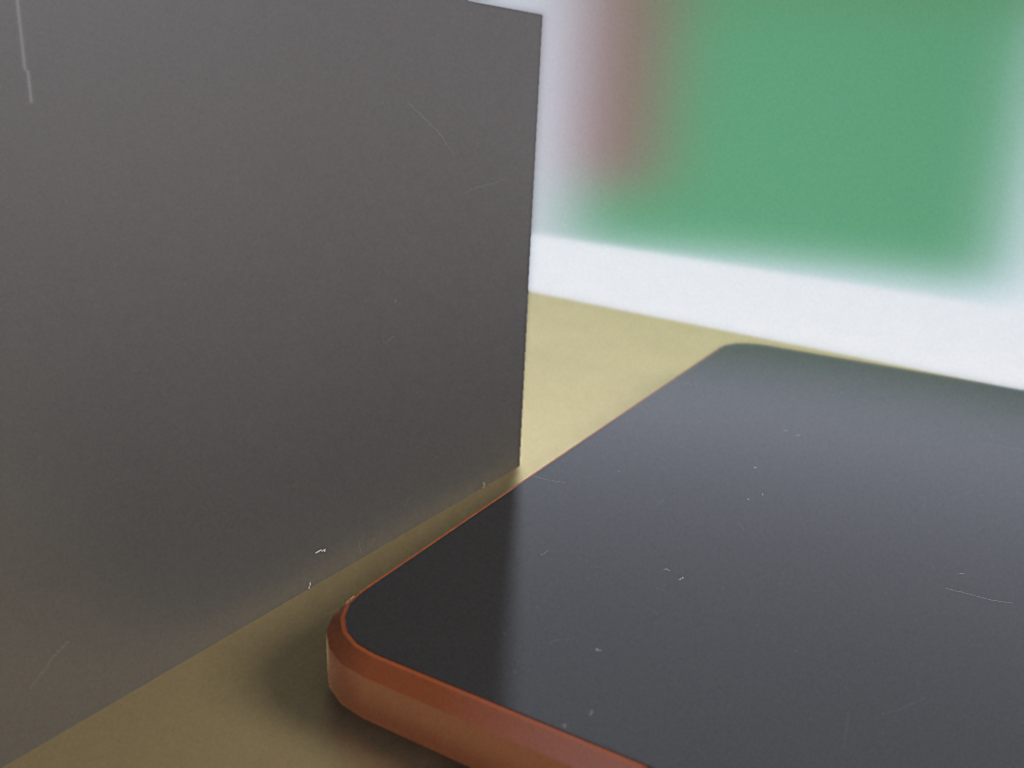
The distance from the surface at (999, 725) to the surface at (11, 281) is 0.10m.
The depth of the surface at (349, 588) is 0.12m.
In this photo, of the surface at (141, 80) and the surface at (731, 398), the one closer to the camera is the surface at (141, 80).
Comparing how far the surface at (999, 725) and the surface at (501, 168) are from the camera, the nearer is the surface at (999, 725).
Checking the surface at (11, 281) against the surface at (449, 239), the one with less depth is the surface at (11, 281).
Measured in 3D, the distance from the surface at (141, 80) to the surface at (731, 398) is 0.13m.
